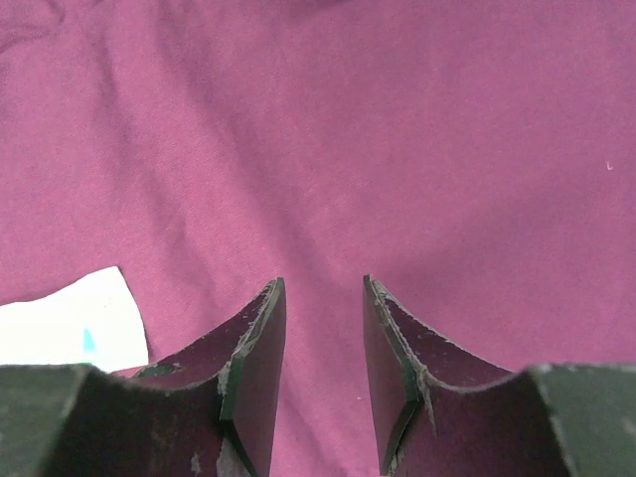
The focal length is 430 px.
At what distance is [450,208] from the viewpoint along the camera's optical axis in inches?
10.28

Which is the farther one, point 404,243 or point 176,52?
point 404,243

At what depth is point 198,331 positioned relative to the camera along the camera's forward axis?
252 mm

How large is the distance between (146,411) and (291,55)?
227 millimetres

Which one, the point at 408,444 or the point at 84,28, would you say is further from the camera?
the point at 84,28

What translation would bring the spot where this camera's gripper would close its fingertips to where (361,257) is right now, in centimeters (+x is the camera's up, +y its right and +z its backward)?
(0.6, 2.4, -10.9)

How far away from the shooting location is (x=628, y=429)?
30mm

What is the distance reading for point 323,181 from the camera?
0.818 feet

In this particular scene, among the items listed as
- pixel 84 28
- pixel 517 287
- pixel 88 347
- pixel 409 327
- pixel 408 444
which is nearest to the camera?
pixel 408 444

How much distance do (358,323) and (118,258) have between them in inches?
5.65

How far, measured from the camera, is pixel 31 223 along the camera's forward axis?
233mm

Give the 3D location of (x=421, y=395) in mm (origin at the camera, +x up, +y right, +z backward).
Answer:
(-23, 15, -62)

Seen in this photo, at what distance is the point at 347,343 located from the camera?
0.868ft

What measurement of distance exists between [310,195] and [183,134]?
0.077 meters

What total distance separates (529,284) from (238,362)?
24.8 cm

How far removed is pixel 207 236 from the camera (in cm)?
24.5

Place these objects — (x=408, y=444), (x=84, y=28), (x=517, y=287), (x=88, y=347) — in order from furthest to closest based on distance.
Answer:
(x=517, y=287) > (x=88, y=347) > (x=84, y=28) > (x=408, y=444)

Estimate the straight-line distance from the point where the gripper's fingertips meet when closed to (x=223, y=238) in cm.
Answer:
11.3

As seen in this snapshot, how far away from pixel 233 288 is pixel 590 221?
0.232 metres

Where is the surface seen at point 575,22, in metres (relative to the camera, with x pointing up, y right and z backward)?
(0.131, 0.156, -0.255)

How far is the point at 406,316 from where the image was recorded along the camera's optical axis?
10.7cm

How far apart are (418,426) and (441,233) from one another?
0.693 feet

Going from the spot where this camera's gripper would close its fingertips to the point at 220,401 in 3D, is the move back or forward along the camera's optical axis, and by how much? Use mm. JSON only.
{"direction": "back", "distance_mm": 89}

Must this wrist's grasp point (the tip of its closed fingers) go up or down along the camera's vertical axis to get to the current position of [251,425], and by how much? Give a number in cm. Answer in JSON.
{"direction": "down", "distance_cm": 1.9}

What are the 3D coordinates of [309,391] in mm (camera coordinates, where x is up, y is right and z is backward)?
(-95, -5, -266)

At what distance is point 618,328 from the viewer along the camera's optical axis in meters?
0.287

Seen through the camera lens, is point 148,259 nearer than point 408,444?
No
